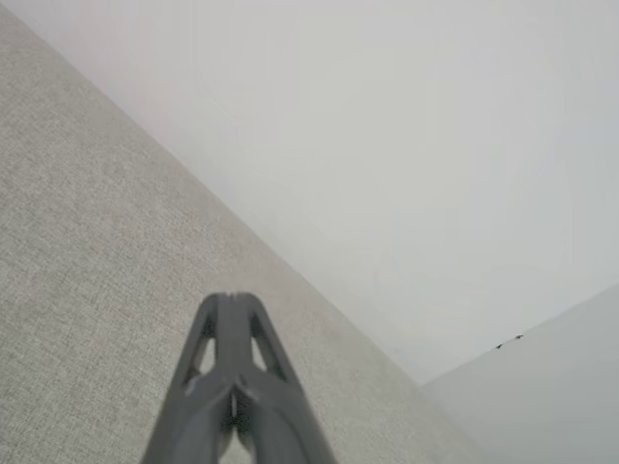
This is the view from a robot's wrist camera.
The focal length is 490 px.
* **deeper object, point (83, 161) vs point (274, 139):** point (274, 139)
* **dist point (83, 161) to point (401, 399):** 38 centimeters
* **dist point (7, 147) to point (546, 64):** 58 centimeters
